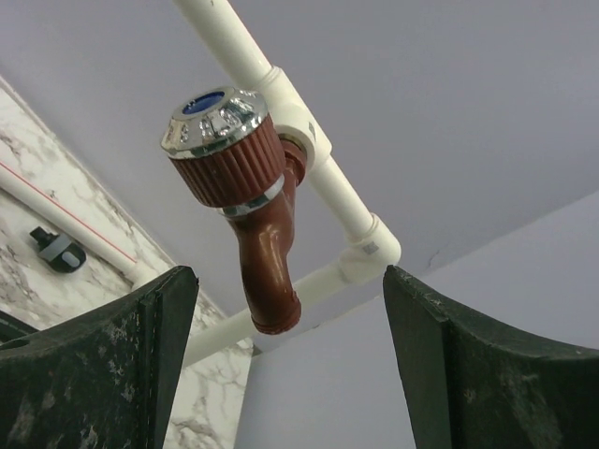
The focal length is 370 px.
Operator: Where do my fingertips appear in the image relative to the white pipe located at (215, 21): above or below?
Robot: In the image, the fingertips are below the white pipe located at (215, 21).
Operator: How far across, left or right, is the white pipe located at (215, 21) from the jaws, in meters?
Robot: The side offset from the fingertips to the white pipe located at (215, 21) works out to 0.038 m to the left.
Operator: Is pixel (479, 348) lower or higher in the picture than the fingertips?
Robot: Pixel (479, 348) is lower in the picture.
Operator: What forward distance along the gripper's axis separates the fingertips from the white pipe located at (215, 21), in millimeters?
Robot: Measured along the approach axis, the fingertips are short of the white pipe located at (215, 21) by 121 mm.
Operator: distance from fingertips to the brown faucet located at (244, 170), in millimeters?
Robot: The gap between the jaw tips and the brown faucet located at (244, 170) is about 50 mm.
